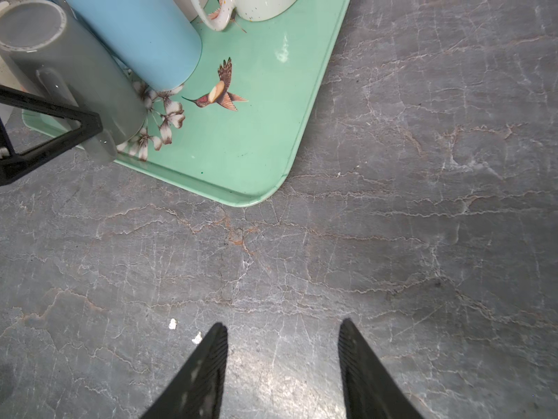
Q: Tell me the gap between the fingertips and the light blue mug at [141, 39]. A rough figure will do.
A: The Euclidean distance from the gripper fingertips to the light blue mug at [141, 39] is 27 cm.
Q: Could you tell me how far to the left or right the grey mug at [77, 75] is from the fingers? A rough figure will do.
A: I need to move sideways to line up with the grey mug at [77, 75], and the move is 17 cm to the left.
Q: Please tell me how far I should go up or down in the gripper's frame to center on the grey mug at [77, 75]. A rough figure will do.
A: Measured in the wrist cam image, the grey mug at [77, 75]'s vertical distance from the end effector's aim line is 9 cm up.
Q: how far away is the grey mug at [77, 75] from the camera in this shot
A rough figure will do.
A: In this image, the depth of the grey mug at [77, 75] is roughly 20 cm.
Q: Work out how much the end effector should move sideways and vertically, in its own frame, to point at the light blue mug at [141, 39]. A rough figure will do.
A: To center the light blue mug at [141, 39] on the tool axis, the gripper moves 13 cm to the left and 11 cm up.
